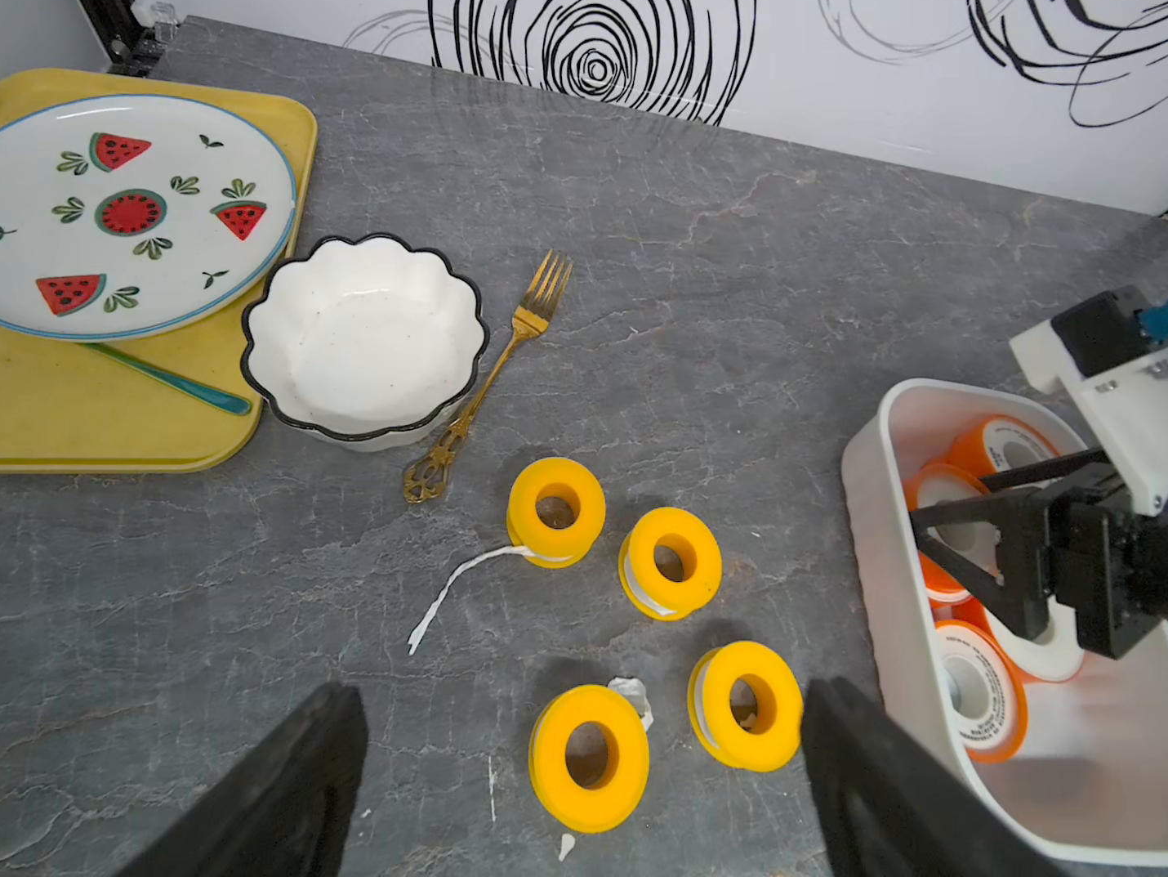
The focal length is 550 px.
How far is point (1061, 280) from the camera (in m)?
0.571
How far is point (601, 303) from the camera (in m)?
0.435
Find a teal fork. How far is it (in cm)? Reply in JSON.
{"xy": [158, 374], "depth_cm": 33.4}
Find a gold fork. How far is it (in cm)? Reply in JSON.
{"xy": [425, 476], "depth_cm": 34.0}
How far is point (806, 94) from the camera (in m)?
0.579
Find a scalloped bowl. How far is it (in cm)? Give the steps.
Location: (366, 330)
Opposite edges: (328, 439), (396, 237)
Span in the image = √((396 − 328)² + (439 − 237)²) = 213 px
Actual span ≈ 13.3 cm
Depth = focal length × actual span ÷ span in the image = 550 × 13.3 ÷ 213 = 34.3 cm
